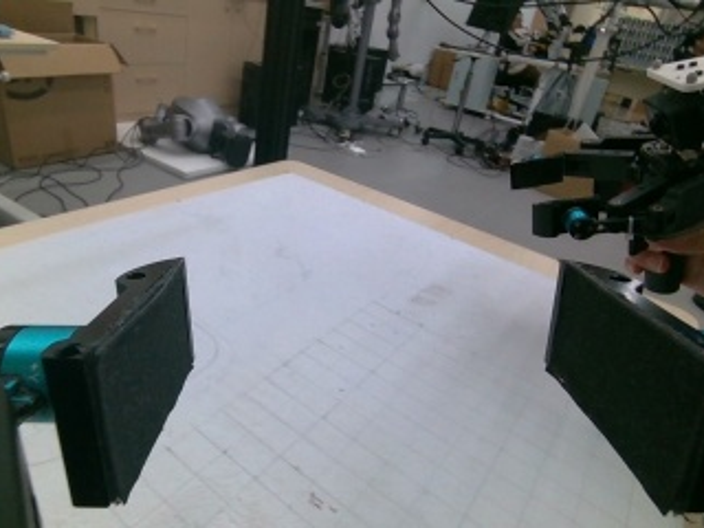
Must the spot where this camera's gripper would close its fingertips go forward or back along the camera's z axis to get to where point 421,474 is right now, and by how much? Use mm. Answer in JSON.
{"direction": "forward", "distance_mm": 157}

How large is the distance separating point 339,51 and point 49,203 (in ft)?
8.326

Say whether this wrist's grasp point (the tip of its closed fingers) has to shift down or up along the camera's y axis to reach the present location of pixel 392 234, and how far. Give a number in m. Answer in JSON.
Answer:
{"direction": "up", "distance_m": 0.040}

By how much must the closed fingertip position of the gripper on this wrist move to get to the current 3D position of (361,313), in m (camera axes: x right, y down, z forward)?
(0.004, 0.035, 0.286)

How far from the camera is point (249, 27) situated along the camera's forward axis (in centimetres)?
332.3

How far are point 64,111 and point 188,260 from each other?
7.266 feet

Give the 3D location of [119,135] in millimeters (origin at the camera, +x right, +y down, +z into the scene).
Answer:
(-1297, -719, 2569)

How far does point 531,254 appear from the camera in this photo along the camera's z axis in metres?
0.608

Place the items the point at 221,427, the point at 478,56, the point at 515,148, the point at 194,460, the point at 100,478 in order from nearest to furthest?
1. the point at 100,478
2. the point at 194,460
3. the point at 221,427
4. the point at 515,148
5. the point at 478,56

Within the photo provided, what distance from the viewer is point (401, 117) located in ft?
12.889

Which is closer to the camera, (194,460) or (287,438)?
(194,460)

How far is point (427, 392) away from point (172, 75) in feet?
10.266

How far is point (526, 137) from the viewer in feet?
11.795

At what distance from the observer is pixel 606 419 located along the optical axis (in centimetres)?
8.7

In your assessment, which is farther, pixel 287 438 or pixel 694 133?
pixel 694 133

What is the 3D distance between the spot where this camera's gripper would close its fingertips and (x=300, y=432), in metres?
0.192

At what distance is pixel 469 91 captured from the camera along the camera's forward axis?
163.50 inches

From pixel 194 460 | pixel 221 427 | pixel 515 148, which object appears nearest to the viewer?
pixel 194 460

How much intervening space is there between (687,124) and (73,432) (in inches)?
13.53

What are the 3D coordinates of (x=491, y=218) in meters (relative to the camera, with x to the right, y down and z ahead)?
(0.768, -0.250, 2.689)

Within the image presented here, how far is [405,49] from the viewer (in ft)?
13.576

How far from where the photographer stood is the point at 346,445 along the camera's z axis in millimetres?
276

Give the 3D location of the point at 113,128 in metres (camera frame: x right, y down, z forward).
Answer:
(-1.247, -0.707, 2.399)

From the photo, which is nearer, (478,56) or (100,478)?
(100,478)

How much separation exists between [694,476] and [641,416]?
0.011 meters

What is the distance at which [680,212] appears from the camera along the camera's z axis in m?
0.287
